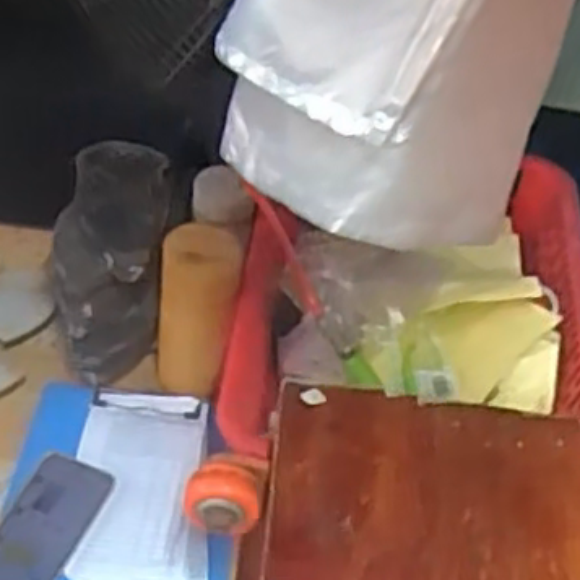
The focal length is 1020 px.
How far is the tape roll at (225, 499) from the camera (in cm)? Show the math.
Edges: (183, 494), (263, 494)
True span ≈ 6.5 cm
Apparent span = 263 - 183 = 80 px
Depth = focal length × true span / apparent span = 1020 × 6.5 / 80 = 82.9 cm
